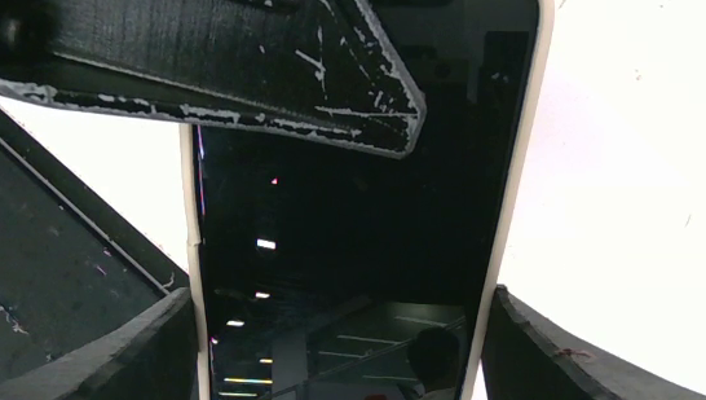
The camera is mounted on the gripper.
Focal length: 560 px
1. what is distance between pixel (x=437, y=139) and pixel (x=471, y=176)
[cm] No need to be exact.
about 1 centimetre
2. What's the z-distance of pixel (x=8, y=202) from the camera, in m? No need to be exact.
about 0.31 metres
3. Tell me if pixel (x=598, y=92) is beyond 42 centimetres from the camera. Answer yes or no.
no
